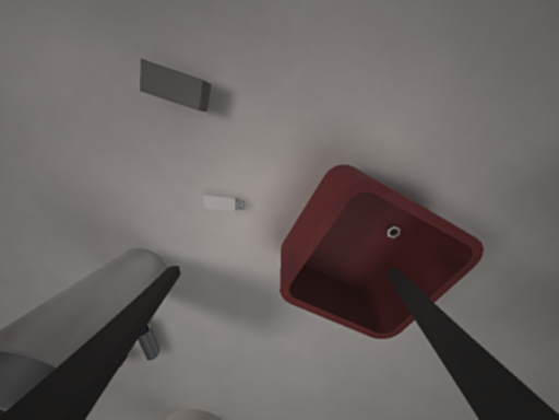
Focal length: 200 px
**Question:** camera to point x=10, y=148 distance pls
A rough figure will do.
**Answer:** The camera sees point x=10, y=148 at a depth of 155 millimeters.

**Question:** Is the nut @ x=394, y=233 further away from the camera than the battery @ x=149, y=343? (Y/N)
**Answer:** N

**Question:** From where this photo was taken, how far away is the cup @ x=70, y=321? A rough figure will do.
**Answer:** Measured from the camera, the cup @ x=70, y=321 is 114 millimeters away.

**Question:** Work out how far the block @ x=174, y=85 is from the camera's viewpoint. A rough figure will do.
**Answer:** As far as I can tell, the block @ x=174, y=85 is 124 millimeters from the camera.

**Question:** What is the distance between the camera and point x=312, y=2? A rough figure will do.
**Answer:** The camera is separated from point x=312, y=2 by 118 millimeters.

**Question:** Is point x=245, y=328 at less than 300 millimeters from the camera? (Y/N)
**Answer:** Y

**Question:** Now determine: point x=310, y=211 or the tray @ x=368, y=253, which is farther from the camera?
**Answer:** Comparing point x=310, y=211 with the tray @ x=368, y=253, the object at greater depth is the tray @ x=368, y=253.

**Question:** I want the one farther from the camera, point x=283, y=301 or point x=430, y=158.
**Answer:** Of point x=283, y=301 and point x=430, y=158, the camera is farther from point x=283, y=301.

